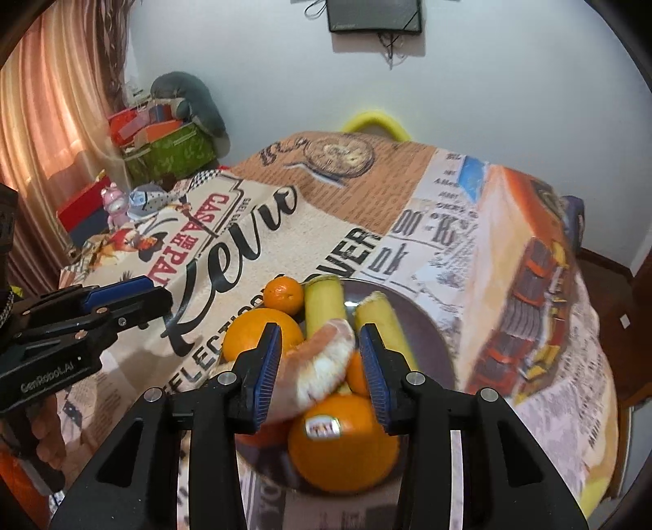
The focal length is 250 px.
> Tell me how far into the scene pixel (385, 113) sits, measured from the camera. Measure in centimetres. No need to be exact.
97 cm.
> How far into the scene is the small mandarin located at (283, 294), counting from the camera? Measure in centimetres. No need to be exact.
21 cm.
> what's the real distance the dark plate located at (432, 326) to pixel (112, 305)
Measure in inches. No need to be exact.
9 in.
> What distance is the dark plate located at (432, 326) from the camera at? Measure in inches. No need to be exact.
8 in.
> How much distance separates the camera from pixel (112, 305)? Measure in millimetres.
102 mm.
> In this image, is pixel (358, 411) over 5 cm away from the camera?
Yes.
